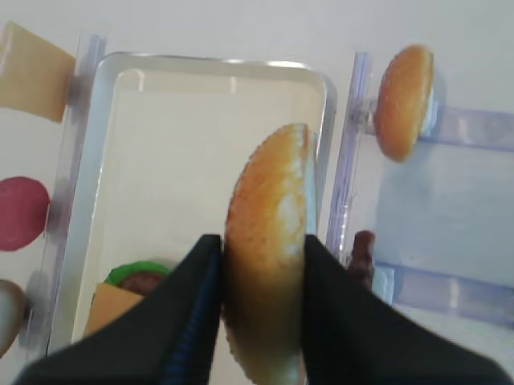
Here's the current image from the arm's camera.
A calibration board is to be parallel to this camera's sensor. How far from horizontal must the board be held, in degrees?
17
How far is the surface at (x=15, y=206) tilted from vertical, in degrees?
5
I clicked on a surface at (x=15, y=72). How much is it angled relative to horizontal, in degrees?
89
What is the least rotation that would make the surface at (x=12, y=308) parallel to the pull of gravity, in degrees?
0
